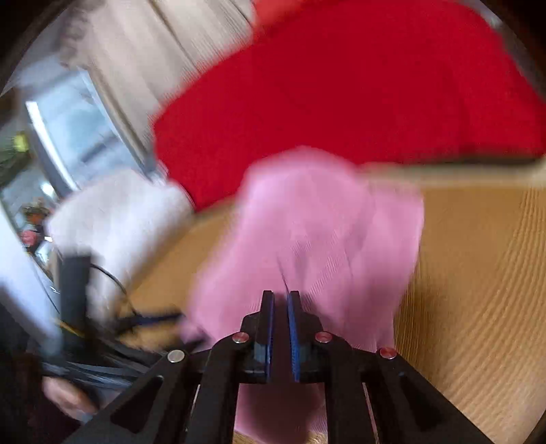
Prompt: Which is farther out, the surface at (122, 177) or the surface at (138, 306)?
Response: the surface at (122, 177)

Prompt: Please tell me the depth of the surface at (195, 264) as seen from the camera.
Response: 0.426 m

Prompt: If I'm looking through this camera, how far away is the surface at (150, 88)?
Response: 0.848 m

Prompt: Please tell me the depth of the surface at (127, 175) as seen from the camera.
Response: 0.847 m

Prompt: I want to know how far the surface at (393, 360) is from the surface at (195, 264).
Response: 0.424 m

